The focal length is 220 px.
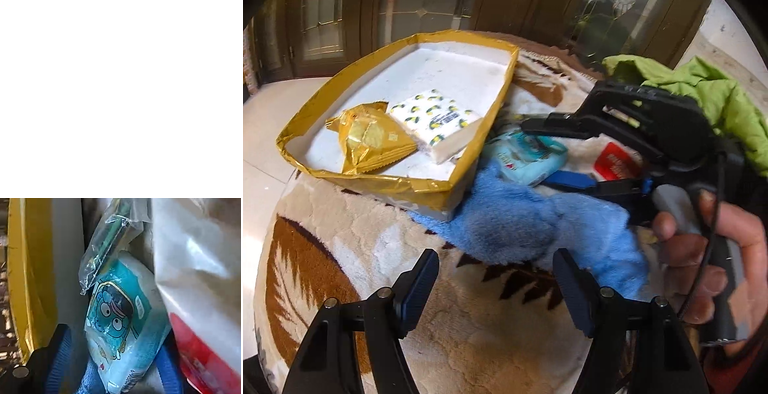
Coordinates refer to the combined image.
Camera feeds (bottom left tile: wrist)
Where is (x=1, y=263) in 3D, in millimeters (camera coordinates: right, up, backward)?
(-1451, 367, -2419)

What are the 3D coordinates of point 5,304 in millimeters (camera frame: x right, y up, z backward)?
(-1767, -166, -3103)

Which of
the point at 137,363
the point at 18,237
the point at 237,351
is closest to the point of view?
the point at 237,351

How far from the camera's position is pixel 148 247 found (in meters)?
0.10

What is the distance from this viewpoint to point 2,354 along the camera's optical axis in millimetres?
2999

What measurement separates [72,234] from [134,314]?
77 mm

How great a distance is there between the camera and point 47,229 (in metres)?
0.13

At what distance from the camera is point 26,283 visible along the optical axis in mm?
124

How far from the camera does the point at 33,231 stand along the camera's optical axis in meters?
0.12

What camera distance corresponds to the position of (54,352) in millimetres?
93

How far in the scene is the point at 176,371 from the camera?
0.08 meters

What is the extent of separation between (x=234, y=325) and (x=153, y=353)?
0.179ft

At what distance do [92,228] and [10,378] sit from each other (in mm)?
109

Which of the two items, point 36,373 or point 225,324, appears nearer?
point 225,324

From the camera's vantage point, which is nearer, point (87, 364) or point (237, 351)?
point (237, 351)

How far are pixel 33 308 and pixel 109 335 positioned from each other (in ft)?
0.16

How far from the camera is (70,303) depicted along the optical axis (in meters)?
0.14

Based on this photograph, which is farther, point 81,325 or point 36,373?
point 81,325

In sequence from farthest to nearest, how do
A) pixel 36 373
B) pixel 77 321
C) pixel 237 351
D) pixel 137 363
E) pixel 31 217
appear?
pixel 77 321
pixel 31 217
pixel 137 363
pixel 36 373
pixel 237 351

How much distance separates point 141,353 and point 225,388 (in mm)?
48

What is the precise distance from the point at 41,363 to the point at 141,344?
44 millimetres

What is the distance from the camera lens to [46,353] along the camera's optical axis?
9.2cm

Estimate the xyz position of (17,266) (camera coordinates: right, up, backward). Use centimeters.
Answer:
(-14.6, 4.0, -28.7)
